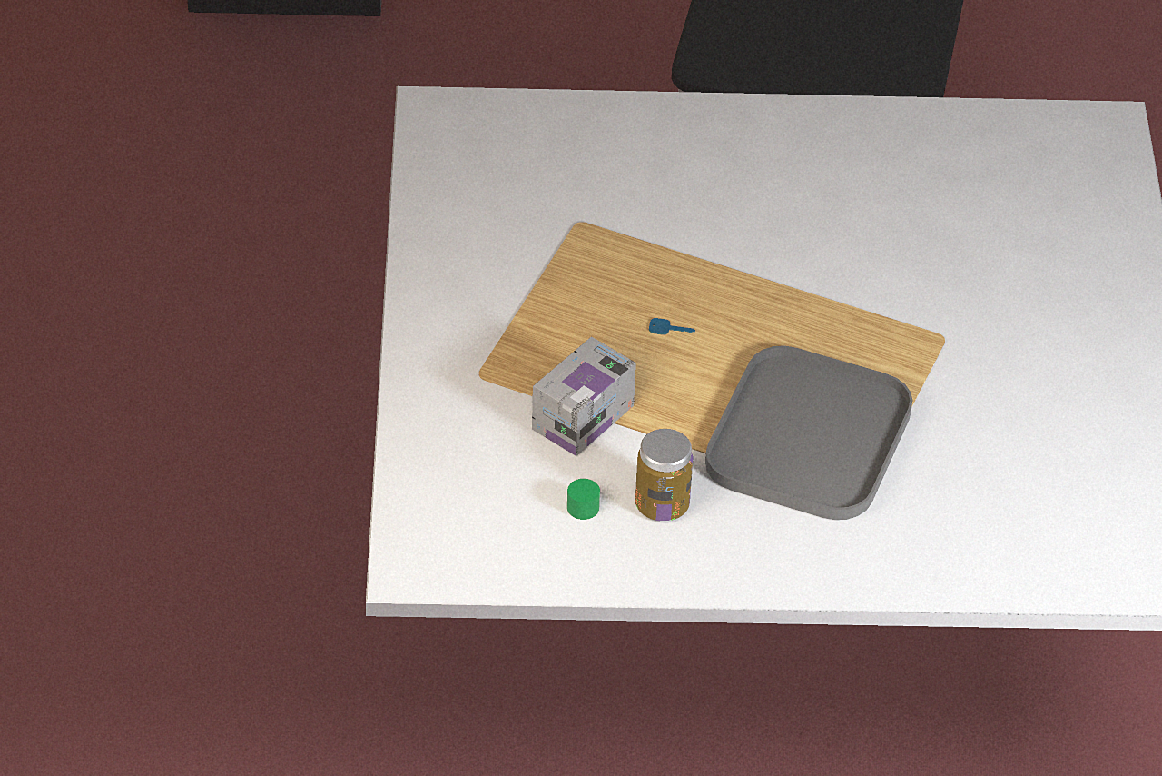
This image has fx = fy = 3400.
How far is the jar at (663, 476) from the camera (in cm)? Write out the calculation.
Physical size ≈ 11.5 cm
Edges: (661, 521), (667, 429)
Size in the image = √((667 − 661)² + (521 − 429)²) = 92 px
Distance = focal length × physical size ÷ size in the image = 3400 × 11.5 ÷ 92 = 425.0 cm
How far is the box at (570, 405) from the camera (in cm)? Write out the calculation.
Physical size ≈ 14.4 cm
Edges: (540, 433), (626, 357)
Size in the image = √((626 − 540)² + (433 − 357)²) = 115 px
Distance = focal length × physical size ÷ size in the image = 3400 × 14.4 ÷ 115 = 425.7 cm
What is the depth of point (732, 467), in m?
4.227
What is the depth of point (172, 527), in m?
5.391
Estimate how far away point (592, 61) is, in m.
6.224
